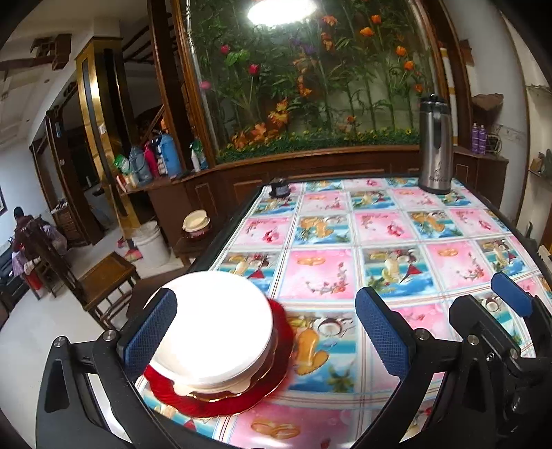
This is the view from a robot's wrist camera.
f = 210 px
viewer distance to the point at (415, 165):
114.0 centimetres
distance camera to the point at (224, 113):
136.7 centimetres
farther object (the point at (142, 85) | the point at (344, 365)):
the point at (142, 85)
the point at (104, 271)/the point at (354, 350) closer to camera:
the point at (354, 350)
